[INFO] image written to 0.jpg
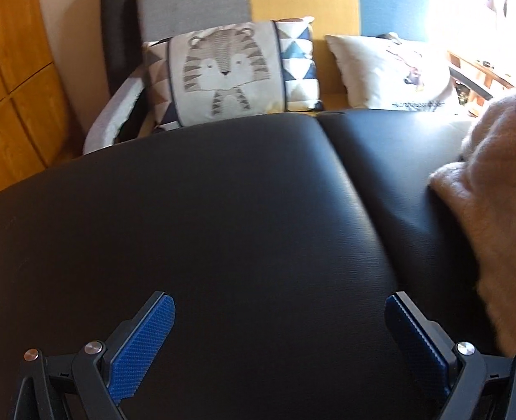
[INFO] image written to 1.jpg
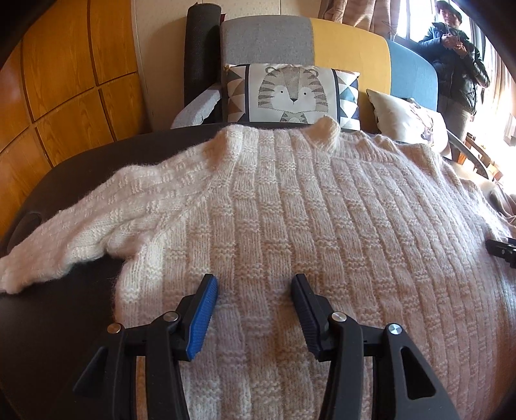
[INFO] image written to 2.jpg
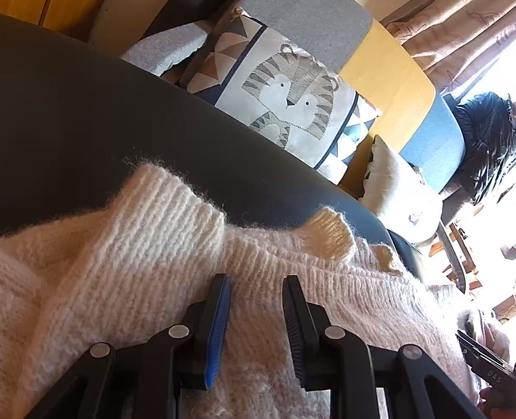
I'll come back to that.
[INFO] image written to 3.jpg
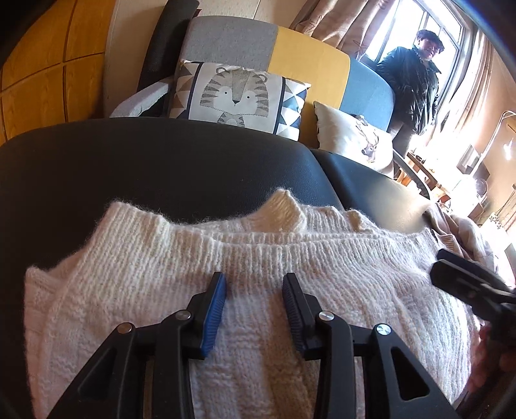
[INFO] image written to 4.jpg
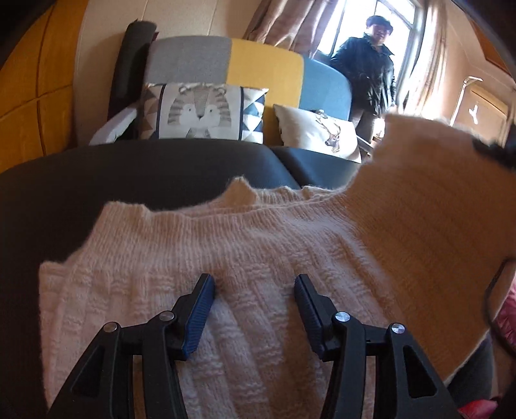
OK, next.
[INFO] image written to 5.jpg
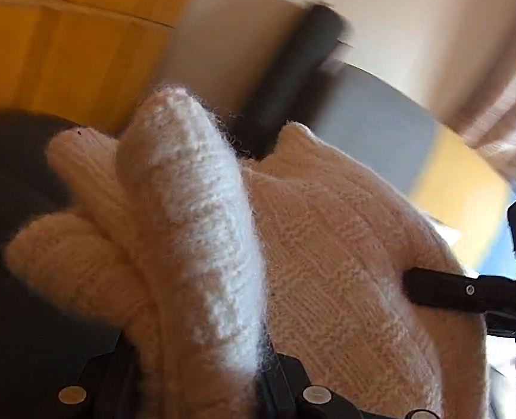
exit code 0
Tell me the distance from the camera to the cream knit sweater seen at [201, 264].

8.5 centimetres.

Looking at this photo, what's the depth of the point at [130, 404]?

7.7 centimetres.

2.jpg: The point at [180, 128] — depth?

20.9 centimetres.

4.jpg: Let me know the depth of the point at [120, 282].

11.1 centimetres.

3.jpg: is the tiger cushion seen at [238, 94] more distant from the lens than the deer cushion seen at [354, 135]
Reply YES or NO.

NO.

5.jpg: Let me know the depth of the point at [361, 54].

114.7 centimetres.

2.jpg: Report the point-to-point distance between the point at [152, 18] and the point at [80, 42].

80.6 centimetres.

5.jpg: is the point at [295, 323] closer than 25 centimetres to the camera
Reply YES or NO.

YES.

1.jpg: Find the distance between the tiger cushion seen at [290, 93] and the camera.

57.4 centimetres.

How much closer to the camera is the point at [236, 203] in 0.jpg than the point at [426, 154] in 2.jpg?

61.6 centimetres.

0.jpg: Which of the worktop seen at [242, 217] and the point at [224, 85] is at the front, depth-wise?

The worktop seen at [242, 217].

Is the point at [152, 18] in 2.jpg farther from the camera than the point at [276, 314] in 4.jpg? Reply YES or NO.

YES.

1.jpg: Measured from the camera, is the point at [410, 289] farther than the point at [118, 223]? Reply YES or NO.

NO.

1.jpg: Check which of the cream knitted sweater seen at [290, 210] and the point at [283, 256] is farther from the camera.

The cream knitted sweater seen at [290, 210].

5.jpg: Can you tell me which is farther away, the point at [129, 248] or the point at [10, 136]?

The point at [10, 136].

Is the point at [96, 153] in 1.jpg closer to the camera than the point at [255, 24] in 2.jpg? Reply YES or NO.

YES.

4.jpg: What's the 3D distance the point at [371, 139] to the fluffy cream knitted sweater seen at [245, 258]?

144.8 centimetres.

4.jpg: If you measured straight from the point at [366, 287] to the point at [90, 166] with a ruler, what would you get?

41.8 centimetres.

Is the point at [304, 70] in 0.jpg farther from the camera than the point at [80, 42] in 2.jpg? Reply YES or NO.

YES.

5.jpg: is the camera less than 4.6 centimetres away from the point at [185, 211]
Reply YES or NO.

NO.

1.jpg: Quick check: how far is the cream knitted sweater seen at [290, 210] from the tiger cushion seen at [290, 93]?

61.8 centimetres.

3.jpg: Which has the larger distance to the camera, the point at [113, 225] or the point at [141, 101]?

The point at [141, 101].

